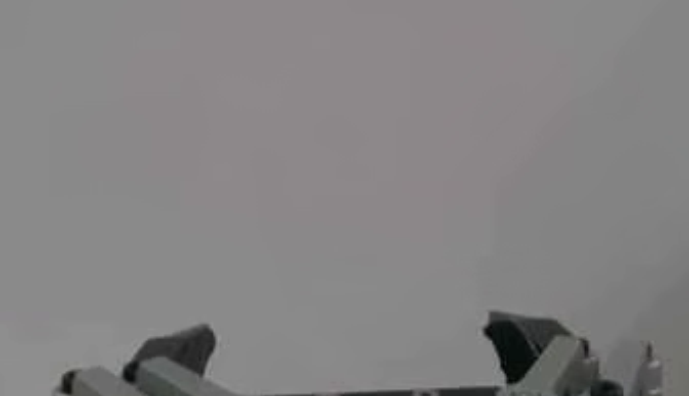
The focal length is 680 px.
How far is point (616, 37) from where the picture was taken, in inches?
About 21.3 in from the camera.
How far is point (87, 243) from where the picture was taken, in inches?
About 21.5 in from the camera.
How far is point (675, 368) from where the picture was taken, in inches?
About 23.1 in from the camera.
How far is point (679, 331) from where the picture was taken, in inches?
About 22.9 in from the camera.
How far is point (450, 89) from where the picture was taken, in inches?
About 21.3 in from the camera.
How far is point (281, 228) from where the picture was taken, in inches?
About 21.8 in from the camera.
